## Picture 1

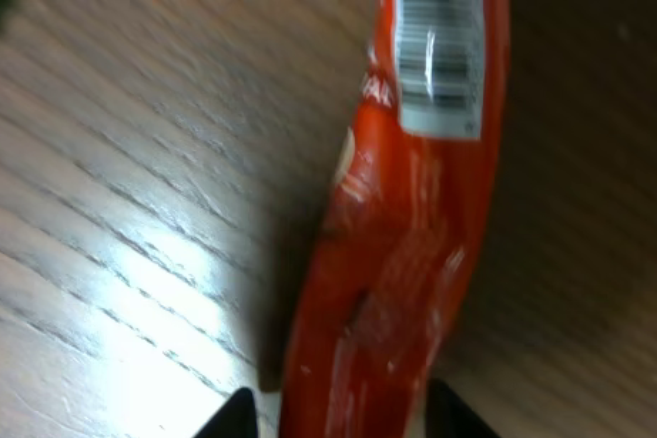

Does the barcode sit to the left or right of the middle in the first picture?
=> right
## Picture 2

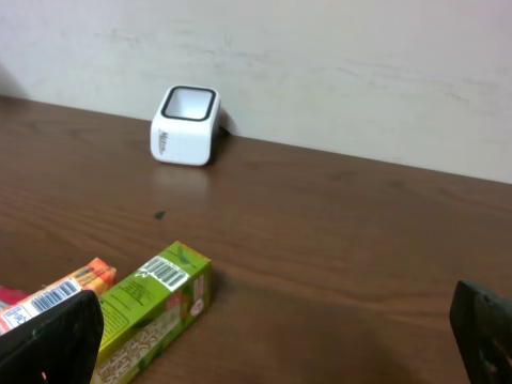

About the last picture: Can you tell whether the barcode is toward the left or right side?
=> left
